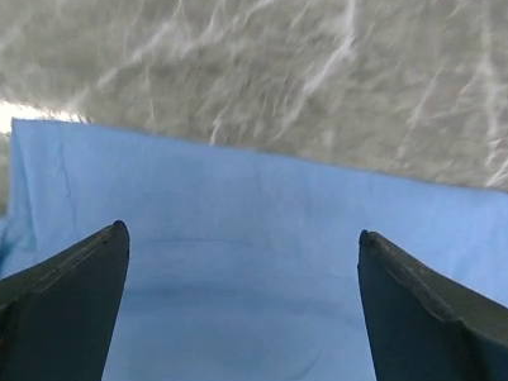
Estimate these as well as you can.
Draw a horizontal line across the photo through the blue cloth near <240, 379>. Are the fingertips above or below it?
above

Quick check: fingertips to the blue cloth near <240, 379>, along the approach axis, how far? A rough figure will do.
13 mm

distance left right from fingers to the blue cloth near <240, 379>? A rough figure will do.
left by 7 mm

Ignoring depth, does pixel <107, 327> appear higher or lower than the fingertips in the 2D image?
lower

